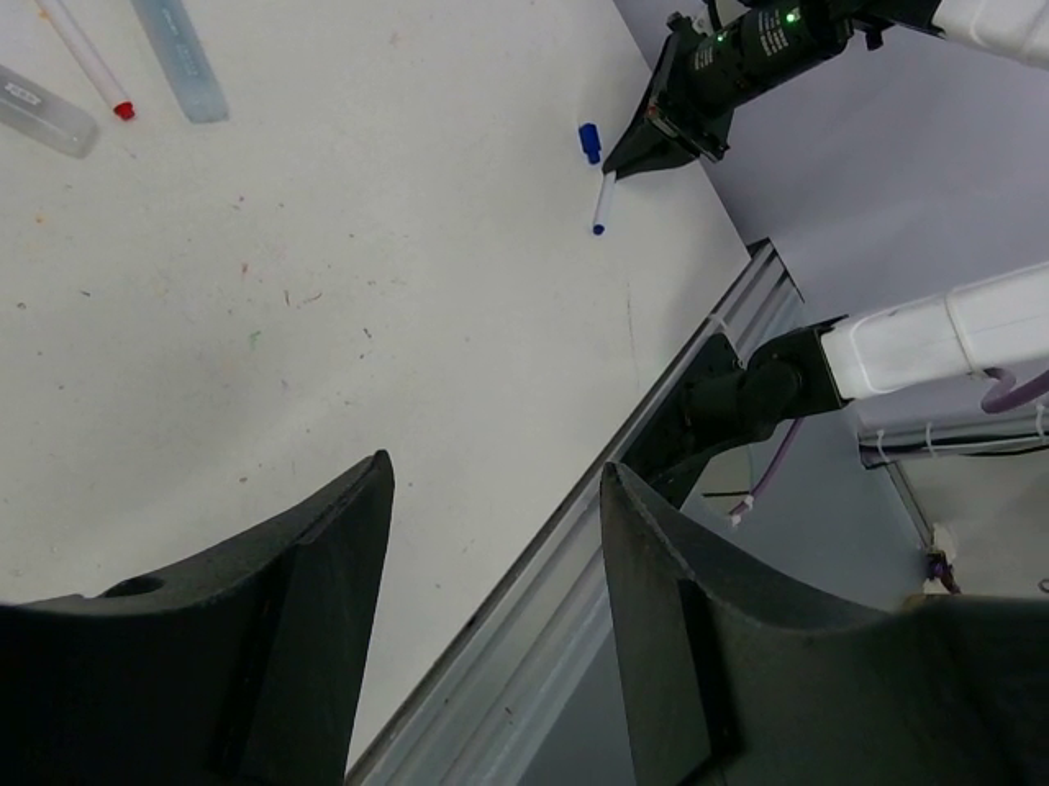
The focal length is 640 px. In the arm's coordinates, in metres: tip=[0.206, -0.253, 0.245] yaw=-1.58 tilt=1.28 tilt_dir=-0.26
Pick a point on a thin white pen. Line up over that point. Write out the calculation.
Thin white pen: at (86, 53)
Spot straight below the gripper: (221, 539)
Error right in the picture ≈ -0.104 m
Error up in the picture ≈ 0.236 m
Picture right, in the arm's axes = (cos(yaw), sin(yaw)) = (cos(-1.58), sin(-1.58)) = (-0.009, -1.000)
Picture up, in the arm's axes = (-sin(yaw), cos(yaw)) = (1.000, -0.009)
Move = error right × picture right + error up × picture up = -0.104 × (-0.009, -1.000) + 0.236 × (1.000, -0.009) = (0.237, 0.102) m
New position = tip + move = (0.206, -0.253) + (0.237, 0.102) = (0.443, -0.151) m
Distance to move = √(0.237² + 0.102²) = 0.258 m
Lined up before moving (within 0.02 m)? 0.258 ≥ 0.02, so no
